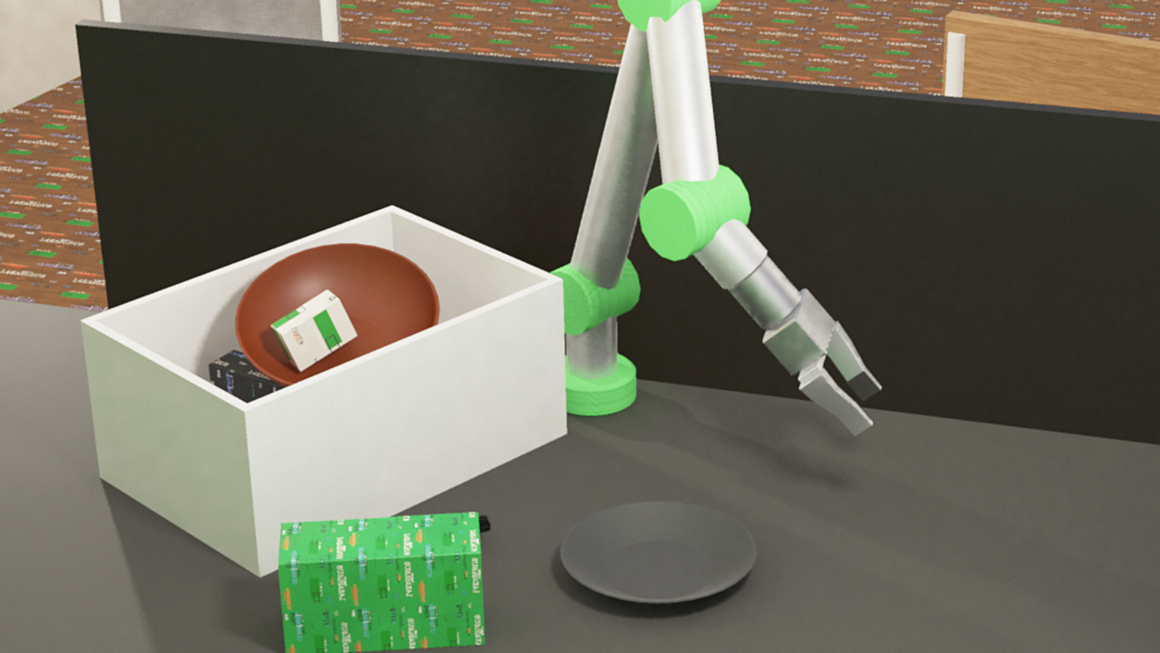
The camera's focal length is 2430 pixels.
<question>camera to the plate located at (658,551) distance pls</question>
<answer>about 7.3 feet</answer>
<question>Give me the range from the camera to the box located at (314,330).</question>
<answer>about 7.6 feet</answer>
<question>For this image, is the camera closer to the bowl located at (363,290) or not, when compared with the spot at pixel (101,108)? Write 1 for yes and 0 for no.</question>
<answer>1</answer>
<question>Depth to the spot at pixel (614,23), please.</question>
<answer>about 20.9 feet</answer>
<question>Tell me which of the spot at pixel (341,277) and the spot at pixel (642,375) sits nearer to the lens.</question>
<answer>the spot at pixel (341,277)</answer>
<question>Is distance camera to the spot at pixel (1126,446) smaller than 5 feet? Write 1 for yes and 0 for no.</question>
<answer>0</answer>
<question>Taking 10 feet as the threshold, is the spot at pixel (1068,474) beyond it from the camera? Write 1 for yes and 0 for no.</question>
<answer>0</answer>
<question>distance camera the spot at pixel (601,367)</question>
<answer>about 8.0 feet</answer>
